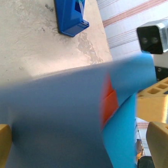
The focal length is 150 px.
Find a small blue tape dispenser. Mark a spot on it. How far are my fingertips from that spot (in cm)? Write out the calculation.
Where the fingertips would meet: pixel (77, 129), depth ≈ 9.4 cm
Small blue tape dispenser: pixel (69, 7), depth ≈ 37.5 cm
Ahead = object depth − fingertip depth = 37.5 − 9.4 = 28.1 cm
Right of the fingertips ≈ -1.9 cm
Down from the fingertips ≈ -20.3 cm
Total distance = √(ahead² + right² + down²) = √(28.1² + (-1.9)² + (-20.3)²) = 34.7 cm
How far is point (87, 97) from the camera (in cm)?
8.4
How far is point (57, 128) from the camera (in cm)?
8.4
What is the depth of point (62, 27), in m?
0.388
